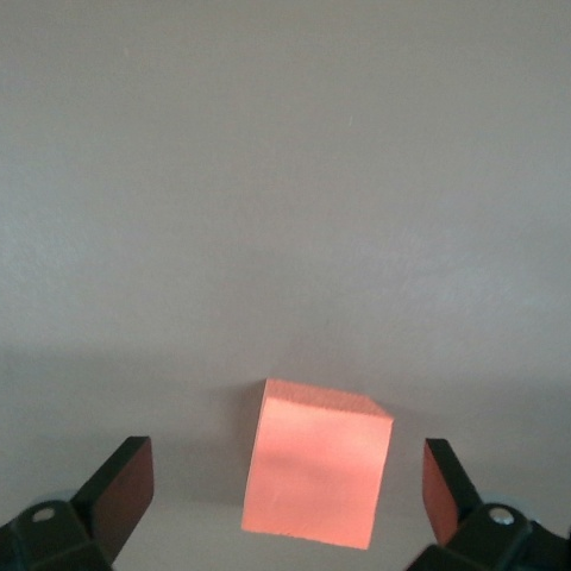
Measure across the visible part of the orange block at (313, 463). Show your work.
Physical span ≈ 5.8 cm
Opposite edges: (253, 453), (381, 476)
Span in the image = √((381 − 253)² + (476 − 453)²) = 130 px
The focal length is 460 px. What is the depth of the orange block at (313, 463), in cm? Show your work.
Distance = focal length × physical span ÷ span in the image = 460 × 5.8 ÷ 130 = 20.5 cm
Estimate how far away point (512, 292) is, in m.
0.28
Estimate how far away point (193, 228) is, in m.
0.27
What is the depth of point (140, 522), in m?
0.25
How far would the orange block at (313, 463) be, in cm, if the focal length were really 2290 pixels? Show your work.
Distance = focal length × physical span ÷ span in the image = 2290 × 5.8 ÷ 130 = 102.2 cm
